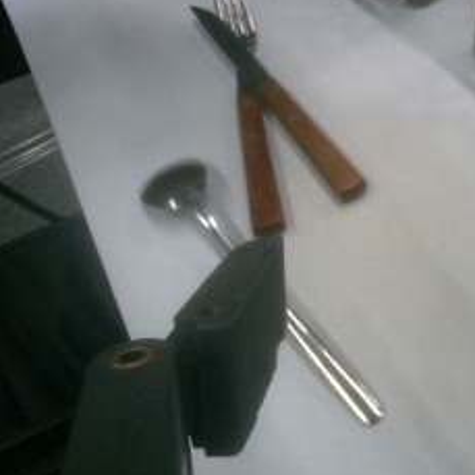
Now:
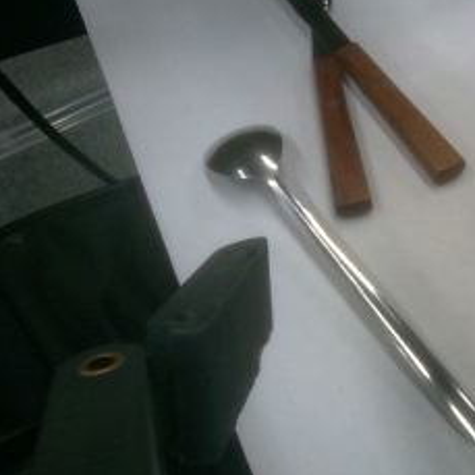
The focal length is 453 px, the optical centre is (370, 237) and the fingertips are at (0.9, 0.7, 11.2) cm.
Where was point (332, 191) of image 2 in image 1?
[251, 216]
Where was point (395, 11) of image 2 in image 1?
[313, 46]
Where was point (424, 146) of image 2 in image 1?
[330, 169]
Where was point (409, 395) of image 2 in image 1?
[311, 386]
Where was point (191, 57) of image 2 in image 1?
[128, 98]
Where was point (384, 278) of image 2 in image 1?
[296, 290]
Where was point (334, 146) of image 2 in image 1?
[253, 174]
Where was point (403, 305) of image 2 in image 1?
[312, 312]
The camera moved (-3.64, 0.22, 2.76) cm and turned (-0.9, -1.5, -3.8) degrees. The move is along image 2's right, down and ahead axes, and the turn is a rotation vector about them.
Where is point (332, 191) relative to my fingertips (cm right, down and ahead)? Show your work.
In image 1: (251, 216)
Lens distortion: small
Without the rotation = (251, 216) rotated by (0.9, 1.5, 3.8) degrees = (265, 202)
Disparity in x = 265 - 332 = -67 px
Pixels from centre = 265 - 370 = -105 px
Depth = (focal length * move right - pixels from centre * move ahead) / disparity = (453 * (-3.64) - (-105) * 2.76) / (-67) = (-1648.92 - (-289.8)) / (-67) = -1359.12 / (-67) = 20.3 cm
Right of the camera = (x - centre x) * depth / focal length = (332 - 370) * 20.3 / 453 = -1.7 cm
Down from the camera = (y - centre y) * depth / focal length = (191 - 237) * 20.3 / 453 = -2.1 cm
From the fingertips = (right, down, depth) - fingertips = (-1.7, -2.1, 20.3) - (0.9, 0.7, 11.2) = (-2.6, -2.8, 9.1) cm
If I closed now, would that point be between the fingertips? no
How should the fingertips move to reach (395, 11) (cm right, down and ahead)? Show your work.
In image 1: (313, 46)
Lens distortion: small
Without the rotation = (313, 46) rotated by (0.9, 1.5, 3.8) degrees = (338, 35)
Disparity in x = 338 - 395 = -57 px
Pixels from centre = 338 - 370 = -32 px
Depth = (focal length * move right - pixels from centre * move ahead) / disparity = (453 * (-3.64) - (-32) * 2.76) / (-57) = (-1648.92 - (-88.32)) / (-57) = -1560.6 / (-57) = 27.4 cm
Right of the camera = (x - centre x) * depth / focal length = (395 - 370) * 27.4 / 453 = 1.5 cm
Down from the camera = (y - centre y) * depth / focal length = (11 - 237) * 27.4 / 453 = -13.7 cm
From the fingertips = (right, down, depth) - fingertips = (1.5, -13.7, 27.4) - (0.9, 0.7, 11.2) = (0.6, -14.4, 16.2) cm
If I closed now, would that point be between the fingertips? no
